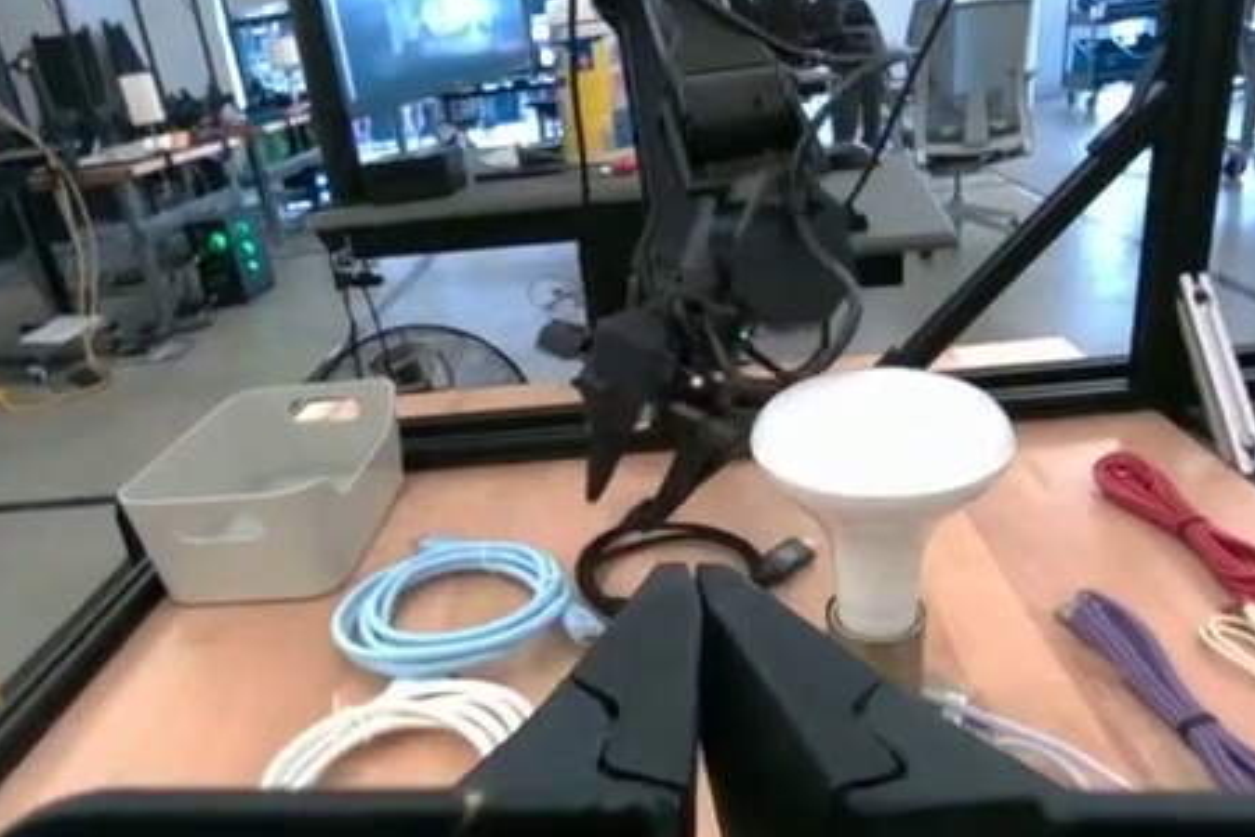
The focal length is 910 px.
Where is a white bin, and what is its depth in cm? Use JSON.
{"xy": [257, 506], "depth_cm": 53.8}
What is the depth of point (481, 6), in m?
1.331
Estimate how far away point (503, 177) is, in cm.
117.4
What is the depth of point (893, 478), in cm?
30.6
